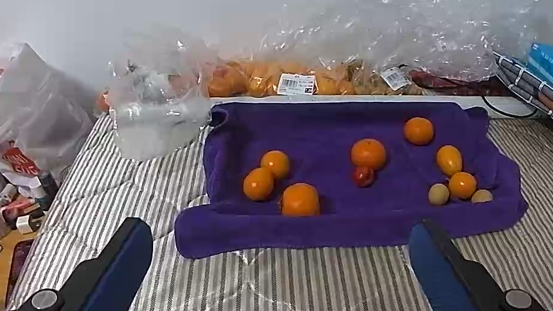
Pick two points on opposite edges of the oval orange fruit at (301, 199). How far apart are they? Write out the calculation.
Actual span ~ 3.7 cm
Edges: (280, 199), (318, 199)
Span in pixels = 318 - 280 = 38 px
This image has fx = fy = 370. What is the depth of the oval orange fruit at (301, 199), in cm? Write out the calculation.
Distance from the camera = focal length * actual span / span in pixels = 370 * 3.7 / 38 = 36.0 cm
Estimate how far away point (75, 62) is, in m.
0.636
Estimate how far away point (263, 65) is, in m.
0.613
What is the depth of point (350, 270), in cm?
32.5
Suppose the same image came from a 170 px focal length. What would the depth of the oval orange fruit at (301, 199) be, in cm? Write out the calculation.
Distance from the camera = focal length * actual span / span in pixels = 170 * 3.7 / 38 = 16.6 cm
